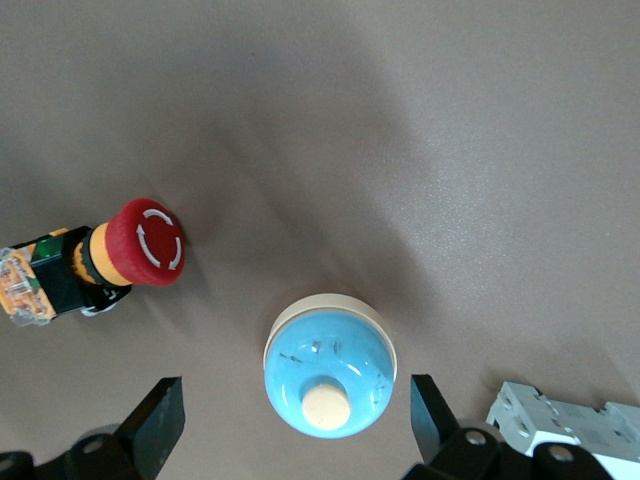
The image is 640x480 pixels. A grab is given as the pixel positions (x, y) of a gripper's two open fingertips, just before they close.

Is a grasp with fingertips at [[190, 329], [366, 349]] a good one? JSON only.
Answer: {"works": false, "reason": "finger_hits_object"}

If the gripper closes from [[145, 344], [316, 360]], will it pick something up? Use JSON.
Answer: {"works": false, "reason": "finger_hits_object"}

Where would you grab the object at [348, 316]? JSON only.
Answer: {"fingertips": [[240, 348], [417, 363]]}

